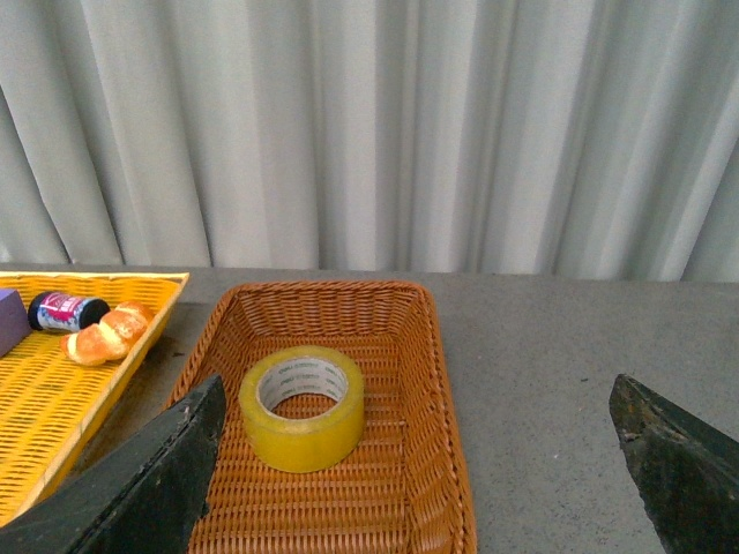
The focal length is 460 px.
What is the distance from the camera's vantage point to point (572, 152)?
64.9 cm

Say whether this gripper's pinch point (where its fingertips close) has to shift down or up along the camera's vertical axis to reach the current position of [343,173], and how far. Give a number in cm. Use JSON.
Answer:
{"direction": "up", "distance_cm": 18.2}

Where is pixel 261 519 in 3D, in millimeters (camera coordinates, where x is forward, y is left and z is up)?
(357, 85, -186)

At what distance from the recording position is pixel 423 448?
1.267 feet

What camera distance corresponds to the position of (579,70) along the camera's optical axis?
57.5 cm

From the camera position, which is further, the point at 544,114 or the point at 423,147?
the point at 423,147

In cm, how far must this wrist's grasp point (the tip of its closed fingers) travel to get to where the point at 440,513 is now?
26.7

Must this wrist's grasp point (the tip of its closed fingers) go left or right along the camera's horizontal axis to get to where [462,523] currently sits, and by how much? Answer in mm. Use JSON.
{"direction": "right", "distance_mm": 52}

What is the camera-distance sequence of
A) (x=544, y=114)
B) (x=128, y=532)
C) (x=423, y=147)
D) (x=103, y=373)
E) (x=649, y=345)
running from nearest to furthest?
(x=128, y=532) → (x=103, y=373) → (x=649, y=345) → (x=544, y=114) → (x=423, y=147)

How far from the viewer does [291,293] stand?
0.557 metres

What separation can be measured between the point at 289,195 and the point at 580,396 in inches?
18.19

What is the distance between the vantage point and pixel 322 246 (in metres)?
0.747

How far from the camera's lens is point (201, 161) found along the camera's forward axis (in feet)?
2.198

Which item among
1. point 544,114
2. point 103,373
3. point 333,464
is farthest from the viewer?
point 544,114

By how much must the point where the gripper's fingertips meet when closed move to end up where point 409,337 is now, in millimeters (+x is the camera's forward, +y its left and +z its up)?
(425, -37, -40)

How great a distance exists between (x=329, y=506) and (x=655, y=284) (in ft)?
1.994

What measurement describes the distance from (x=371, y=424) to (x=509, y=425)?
13.9cm

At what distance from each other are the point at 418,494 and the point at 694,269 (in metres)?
0.617

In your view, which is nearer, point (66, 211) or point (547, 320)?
point (547, 320)

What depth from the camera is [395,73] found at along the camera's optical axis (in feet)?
2.008

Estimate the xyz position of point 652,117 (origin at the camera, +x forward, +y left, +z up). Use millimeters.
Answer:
(595, -370, 216)

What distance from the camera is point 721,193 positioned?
65.0 cm

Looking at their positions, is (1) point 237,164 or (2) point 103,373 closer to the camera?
(2) point 103,373

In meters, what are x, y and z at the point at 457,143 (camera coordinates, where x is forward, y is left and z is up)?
(0.636, -0.122, 0.193)

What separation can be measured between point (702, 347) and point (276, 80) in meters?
0.635

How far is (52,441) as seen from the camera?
16.91 inches

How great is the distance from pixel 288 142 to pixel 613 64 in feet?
1.469
